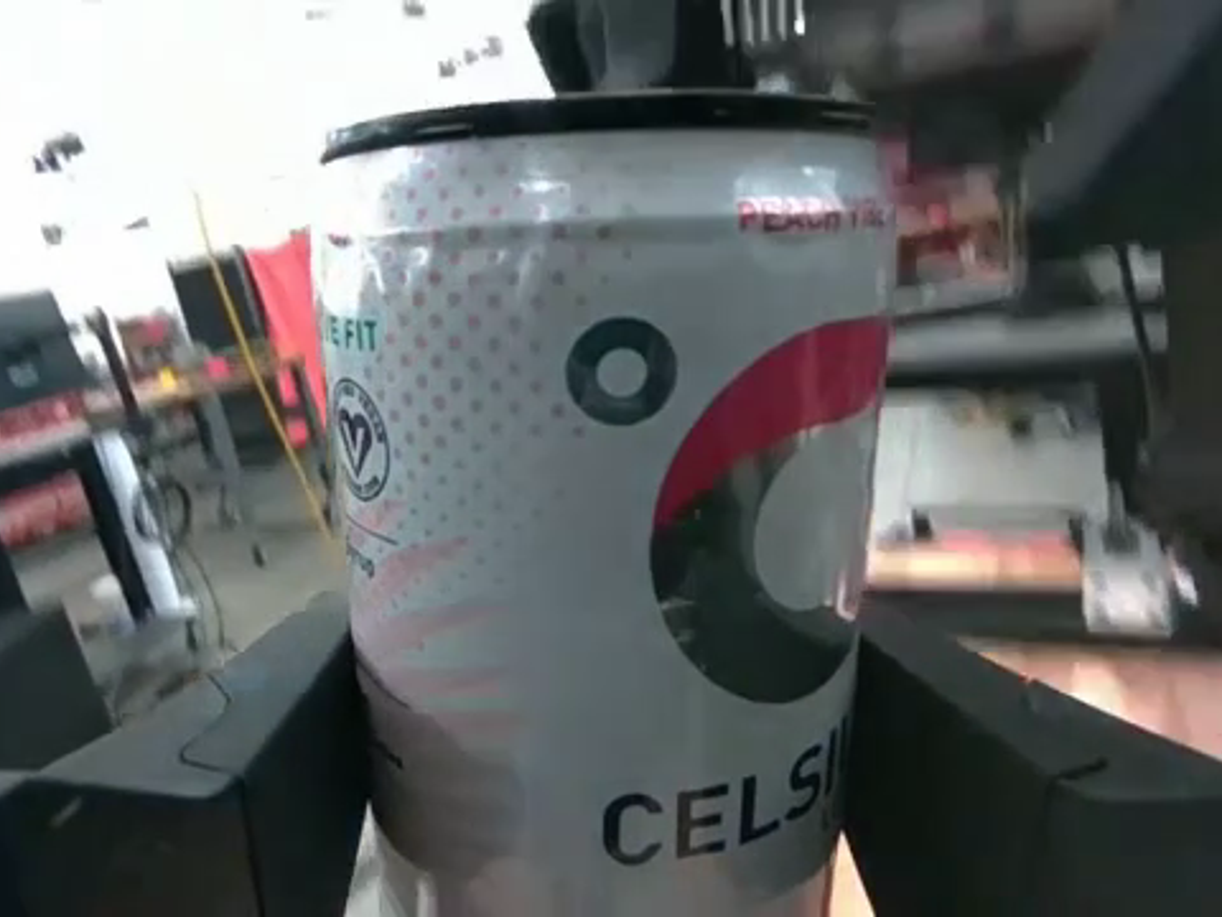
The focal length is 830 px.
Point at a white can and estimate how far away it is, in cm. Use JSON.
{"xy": [607, 255], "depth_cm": 5.9}
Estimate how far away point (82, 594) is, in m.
3.632
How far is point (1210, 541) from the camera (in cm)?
54.7
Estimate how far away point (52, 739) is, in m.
2.248
